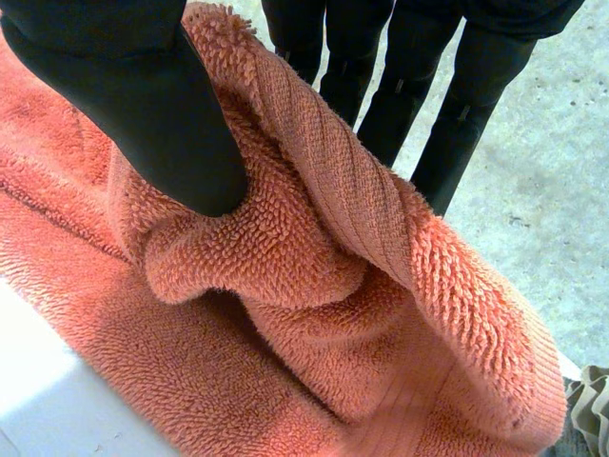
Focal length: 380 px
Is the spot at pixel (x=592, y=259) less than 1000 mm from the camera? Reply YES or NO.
YES

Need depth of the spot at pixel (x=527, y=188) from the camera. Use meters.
Roughly 0.526 m from the viewpoint.

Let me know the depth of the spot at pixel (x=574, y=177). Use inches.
Close to 19.8 in.

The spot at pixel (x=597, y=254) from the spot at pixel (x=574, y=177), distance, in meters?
I'd say 0.114 m.

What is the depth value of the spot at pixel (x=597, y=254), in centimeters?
Its depth is about 51.6 cm.

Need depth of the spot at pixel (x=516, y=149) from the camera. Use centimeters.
The camera is 52.0 cm from the spot at pixel (x=516, y=149).

